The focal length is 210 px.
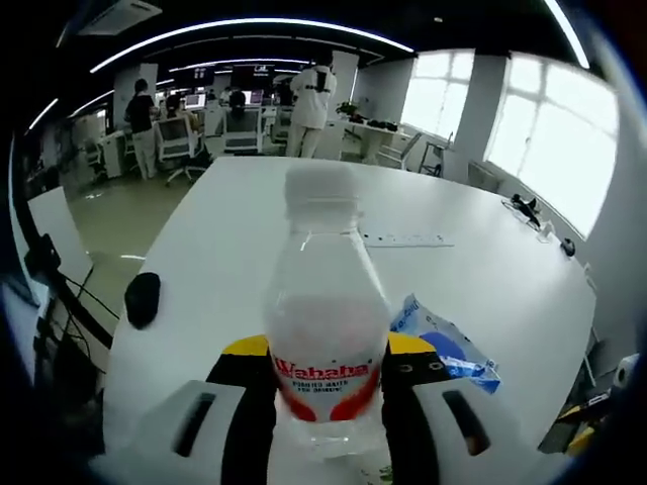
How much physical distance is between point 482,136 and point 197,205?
10.396 ft

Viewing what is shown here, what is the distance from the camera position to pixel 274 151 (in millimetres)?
2601

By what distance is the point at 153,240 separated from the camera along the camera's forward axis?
1324mm

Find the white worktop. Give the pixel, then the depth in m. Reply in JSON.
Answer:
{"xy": [263, 233], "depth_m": 0.431}

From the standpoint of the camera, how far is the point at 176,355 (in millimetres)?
197

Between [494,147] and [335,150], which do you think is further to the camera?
[335,150]

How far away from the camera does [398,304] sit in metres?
0.336

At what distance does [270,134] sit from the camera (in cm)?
255.5

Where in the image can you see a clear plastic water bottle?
(327, 334)

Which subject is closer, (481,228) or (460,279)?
(460,279)

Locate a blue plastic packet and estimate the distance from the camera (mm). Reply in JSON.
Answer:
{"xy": [445, 349], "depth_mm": 259}

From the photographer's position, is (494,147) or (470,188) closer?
(470,188)

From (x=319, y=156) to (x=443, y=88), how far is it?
2573 millimetres

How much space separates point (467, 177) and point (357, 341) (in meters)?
1.849

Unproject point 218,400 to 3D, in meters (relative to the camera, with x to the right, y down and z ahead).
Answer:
(-0.036, 0.051, 0.047)

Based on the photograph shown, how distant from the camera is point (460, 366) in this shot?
223 millimetres

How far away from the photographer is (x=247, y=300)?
29.6 centimetres

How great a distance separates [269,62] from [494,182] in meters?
5.420

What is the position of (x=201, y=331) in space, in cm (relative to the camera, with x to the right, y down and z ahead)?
(-17.7, 12.6, 23.6)

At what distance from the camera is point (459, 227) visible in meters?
0.614
